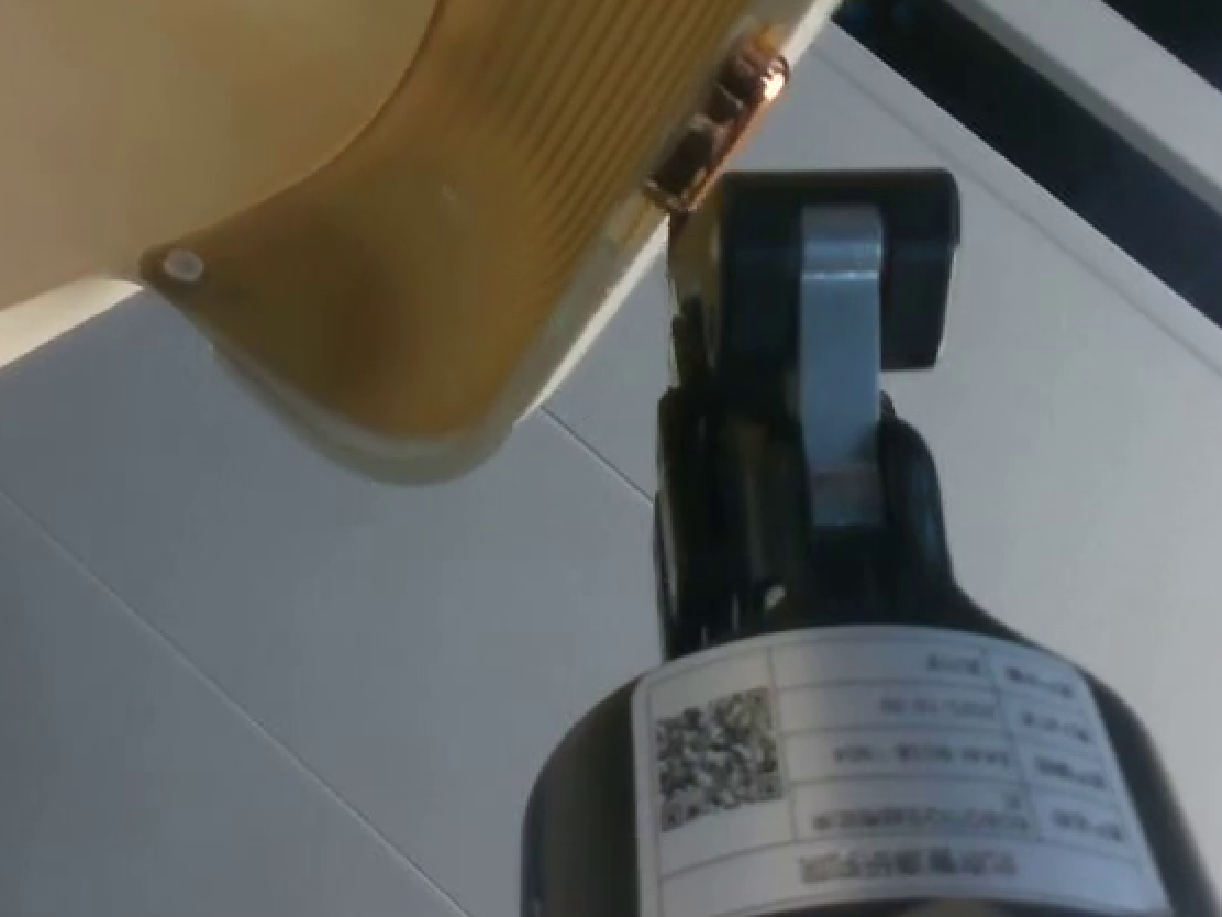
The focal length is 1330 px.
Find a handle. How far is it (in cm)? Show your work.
Pixel: (724, 102)
Opposite edges: (655, 203), (773, 47)
Size in the image = √((773 − 655)² + (203 − 47)²) = 196 px
Physical size ≈ 4.2 cm
Distance = focal length × physical size ÷ size in the image = 1330 × 4.2 ÷ 196 = 28.5 cm
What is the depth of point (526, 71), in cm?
40.7
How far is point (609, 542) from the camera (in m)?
1.247
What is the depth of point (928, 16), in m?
1.325
